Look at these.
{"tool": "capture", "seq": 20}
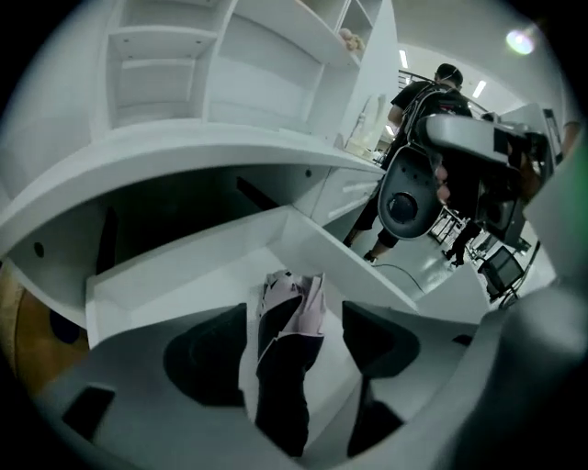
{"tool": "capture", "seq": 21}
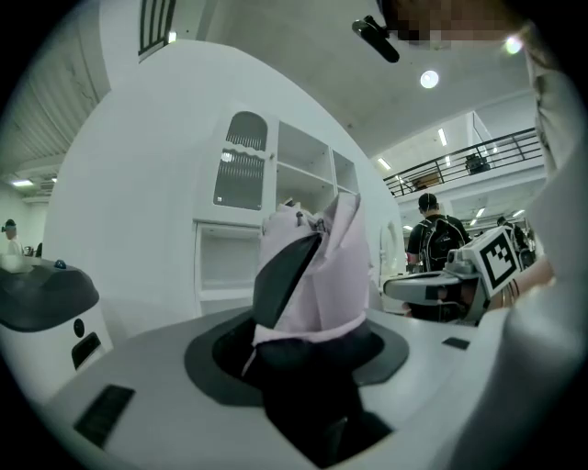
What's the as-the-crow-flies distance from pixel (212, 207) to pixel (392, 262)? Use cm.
166.7 cm
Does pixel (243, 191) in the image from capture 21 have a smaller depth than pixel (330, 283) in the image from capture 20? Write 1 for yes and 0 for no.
0
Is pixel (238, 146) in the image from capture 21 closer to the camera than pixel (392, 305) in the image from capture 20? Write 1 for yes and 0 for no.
0
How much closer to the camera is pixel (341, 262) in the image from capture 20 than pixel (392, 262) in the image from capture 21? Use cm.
109.1 cm
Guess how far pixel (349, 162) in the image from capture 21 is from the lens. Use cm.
90.7 cm
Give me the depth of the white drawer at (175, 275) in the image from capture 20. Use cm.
16.7 cm
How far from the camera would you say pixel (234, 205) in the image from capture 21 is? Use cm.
44.7 cm
